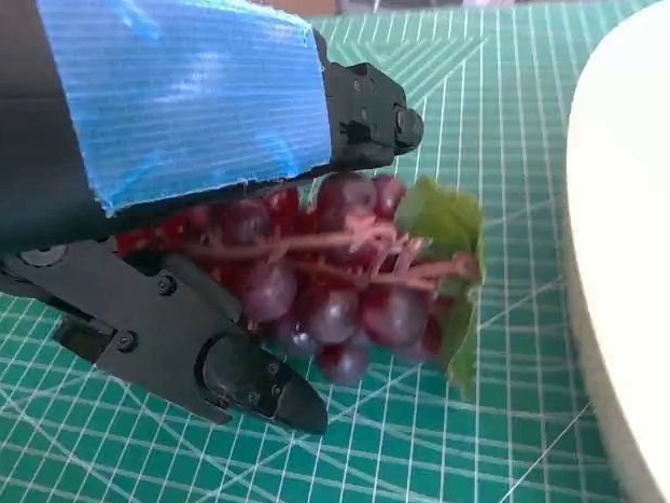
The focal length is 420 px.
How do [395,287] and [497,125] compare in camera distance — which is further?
[497,125]

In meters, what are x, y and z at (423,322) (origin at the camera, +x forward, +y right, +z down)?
(0.112, 0.024, 0.019)

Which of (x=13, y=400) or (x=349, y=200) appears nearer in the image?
(x=349, y=200)

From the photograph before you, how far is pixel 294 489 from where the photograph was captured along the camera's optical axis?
0.402 ft

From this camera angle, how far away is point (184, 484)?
5.04 inches

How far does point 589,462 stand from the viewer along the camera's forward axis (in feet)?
0.379

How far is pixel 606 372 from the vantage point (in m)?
0.088

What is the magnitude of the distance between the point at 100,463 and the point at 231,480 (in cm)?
4.6

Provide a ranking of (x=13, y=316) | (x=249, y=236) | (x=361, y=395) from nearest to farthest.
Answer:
(x=249, y=236)
(x=361, y=395)
(x=13, y=316)

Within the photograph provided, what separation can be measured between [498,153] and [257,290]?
14.5 centimetres

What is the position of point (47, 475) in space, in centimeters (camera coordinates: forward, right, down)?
(13.6, -9.3, 7.3)

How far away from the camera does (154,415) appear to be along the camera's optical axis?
14.4cm

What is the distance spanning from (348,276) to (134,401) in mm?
95

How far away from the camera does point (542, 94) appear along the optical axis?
0.725ft

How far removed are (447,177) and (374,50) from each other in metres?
0.130

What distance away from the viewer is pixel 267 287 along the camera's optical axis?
107 mm

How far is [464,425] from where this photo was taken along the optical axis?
0.415 ft

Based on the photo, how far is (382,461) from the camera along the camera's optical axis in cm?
12.4

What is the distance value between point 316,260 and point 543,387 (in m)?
0.083

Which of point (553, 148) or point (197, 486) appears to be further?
point (553, 148)

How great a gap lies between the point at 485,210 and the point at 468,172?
0.96 inches

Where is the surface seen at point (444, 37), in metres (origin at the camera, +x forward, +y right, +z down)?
(0.273, 0.071, -0.139)

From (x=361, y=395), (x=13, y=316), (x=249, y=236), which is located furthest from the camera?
(x=13, y=316)
